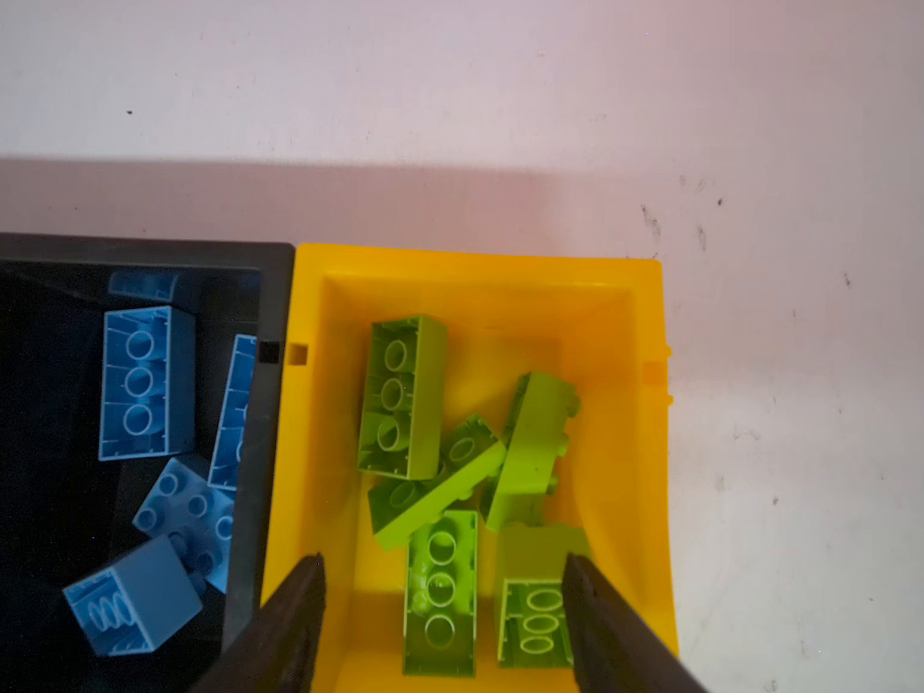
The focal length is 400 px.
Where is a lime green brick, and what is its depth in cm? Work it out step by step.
Position in the image: (443, 544)
Endpoints: (405, 592), (475, 594)
Apparent size = √((475 − 405)² + (594 − 592)²) = 70 px
True size ≈ 3.1 cm
Depth = focal length × true size / apparent size = 400 × 3.1 / 70 = 17.7 cm
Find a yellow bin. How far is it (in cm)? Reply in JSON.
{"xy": [566, 318], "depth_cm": 16.1}
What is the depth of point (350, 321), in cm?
16.4
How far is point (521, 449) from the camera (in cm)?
16.6
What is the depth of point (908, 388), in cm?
19.6
